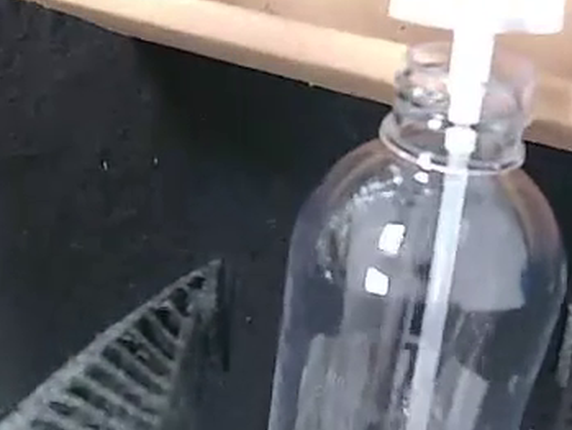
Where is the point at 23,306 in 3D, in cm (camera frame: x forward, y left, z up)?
(19.8, 6.9, -2.4)

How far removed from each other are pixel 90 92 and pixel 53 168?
2.2 cm

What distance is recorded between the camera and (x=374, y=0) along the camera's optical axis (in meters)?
0.165

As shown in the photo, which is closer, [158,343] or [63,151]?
[158,343]

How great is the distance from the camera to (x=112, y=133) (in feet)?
0.623

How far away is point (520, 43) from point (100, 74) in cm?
10.3

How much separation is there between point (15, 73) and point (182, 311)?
0.113 m

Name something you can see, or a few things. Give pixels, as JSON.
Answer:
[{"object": "upright clear bottle", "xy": [405, 365]}]

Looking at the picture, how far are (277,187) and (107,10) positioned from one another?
64 millimetres

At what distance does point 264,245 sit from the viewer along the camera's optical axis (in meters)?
0.178

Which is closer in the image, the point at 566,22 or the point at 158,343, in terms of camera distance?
the point at 158,343

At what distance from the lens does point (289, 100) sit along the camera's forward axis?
175mm

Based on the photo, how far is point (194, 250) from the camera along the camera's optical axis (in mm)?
183

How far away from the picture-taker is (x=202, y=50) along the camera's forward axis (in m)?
0.155

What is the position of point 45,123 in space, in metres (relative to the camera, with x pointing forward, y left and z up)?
(0.196, 0.064, 0.024)

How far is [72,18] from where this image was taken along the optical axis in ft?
0.632

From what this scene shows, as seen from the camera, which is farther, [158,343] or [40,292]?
[40,292]

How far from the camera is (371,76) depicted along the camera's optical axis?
115 mm
